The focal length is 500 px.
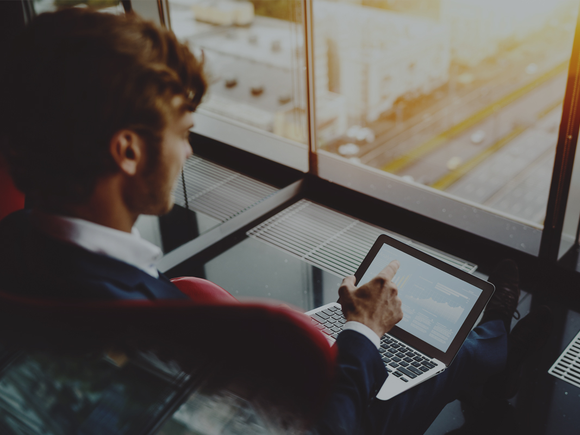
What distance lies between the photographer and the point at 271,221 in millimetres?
2571

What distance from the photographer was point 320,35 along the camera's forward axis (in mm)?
2607

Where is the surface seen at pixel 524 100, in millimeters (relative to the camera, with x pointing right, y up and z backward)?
(9619, 4776, -20646)

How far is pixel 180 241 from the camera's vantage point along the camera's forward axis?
7.78 feet

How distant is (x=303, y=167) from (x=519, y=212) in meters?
17.4

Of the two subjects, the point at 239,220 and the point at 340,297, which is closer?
the point at 340,297

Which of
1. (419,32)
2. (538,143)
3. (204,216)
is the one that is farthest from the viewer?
(538,143)

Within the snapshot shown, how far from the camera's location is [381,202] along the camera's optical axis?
247cm

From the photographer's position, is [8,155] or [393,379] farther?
[393,379]

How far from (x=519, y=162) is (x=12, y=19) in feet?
65.4

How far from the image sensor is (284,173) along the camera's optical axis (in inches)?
110

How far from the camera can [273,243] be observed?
2.41 metres

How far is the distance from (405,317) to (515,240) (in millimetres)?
906

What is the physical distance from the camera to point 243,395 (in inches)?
21.3

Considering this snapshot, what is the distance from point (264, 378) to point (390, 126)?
62.3 ft

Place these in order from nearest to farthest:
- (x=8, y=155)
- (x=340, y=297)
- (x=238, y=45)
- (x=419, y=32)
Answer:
(x=8, y=155) → (x=340, y=297) → (x=238, y=45) → (x=419, y=32)

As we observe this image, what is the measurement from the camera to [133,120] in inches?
29.6

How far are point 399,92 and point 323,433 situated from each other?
14.9 metres

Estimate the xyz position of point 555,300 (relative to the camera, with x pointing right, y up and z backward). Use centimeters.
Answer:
(107, -33, -203)

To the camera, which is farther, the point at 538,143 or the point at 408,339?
the point at 538,143

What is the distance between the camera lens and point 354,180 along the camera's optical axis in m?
2.62

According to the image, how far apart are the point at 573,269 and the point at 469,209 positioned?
52 centimetres

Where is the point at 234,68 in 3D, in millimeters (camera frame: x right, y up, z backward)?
(-712, 1910, -6486)
